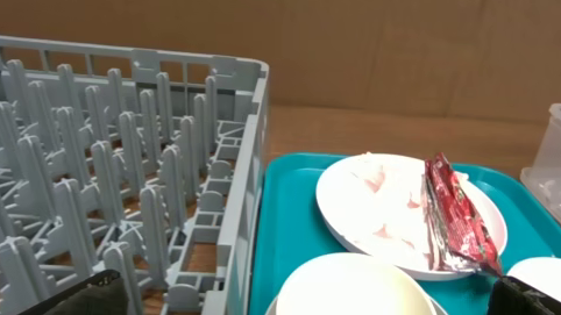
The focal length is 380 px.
Question: Does the spot at [345, 69] appear closer to the camera than the spot at [248, 200] in this picture? Return a boolean.
Answer: false

Question: What's the spatial distance between the spot at [248, 200] and the spot at [194, 142]?
Answer: 114 millimeters or so.

Question: From where the camera is, is the spot at [274, 245] the more distant one compared to the spot at [462, 90]? Return a boolean.
Answer: false

